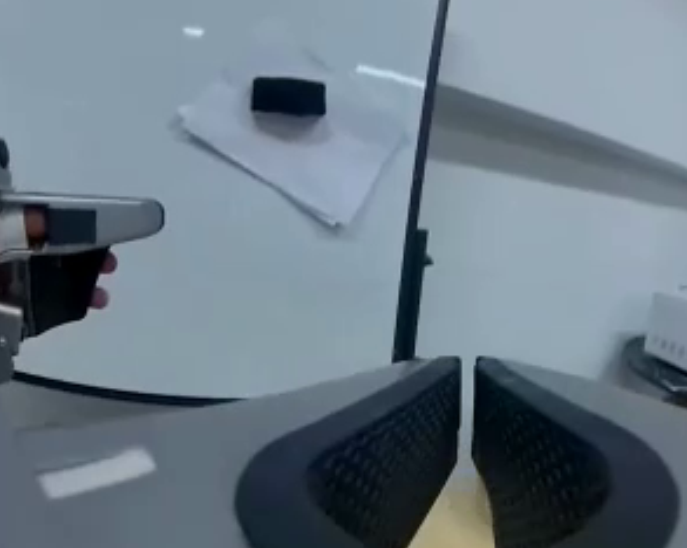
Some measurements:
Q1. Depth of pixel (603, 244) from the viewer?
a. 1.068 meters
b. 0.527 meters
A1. a

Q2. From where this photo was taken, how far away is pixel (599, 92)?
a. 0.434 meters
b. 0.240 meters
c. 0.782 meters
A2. c

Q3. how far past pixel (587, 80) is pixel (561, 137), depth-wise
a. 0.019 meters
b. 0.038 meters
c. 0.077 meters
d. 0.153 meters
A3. d

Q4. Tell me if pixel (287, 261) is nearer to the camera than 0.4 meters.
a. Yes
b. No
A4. b

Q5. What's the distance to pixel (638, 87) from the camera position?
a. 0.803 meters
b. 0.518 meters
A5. a

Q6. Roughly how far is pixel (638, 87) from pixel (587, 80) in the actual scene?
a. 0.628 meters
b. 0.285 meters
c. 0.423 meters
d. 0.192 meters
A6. b

